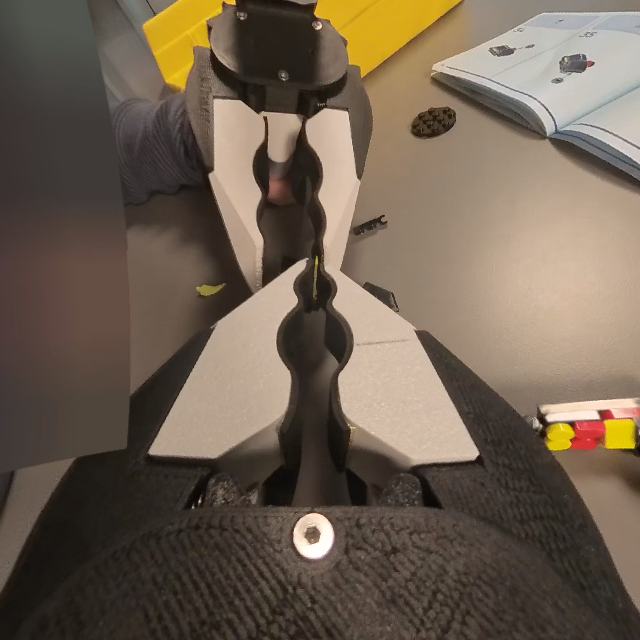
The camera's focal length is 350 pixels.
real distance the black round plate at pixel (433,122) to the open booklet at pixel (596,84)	9.5 cm
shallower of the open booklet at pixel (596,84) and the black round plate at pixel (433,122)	the open booklet
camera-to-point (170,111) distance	26.5 cm
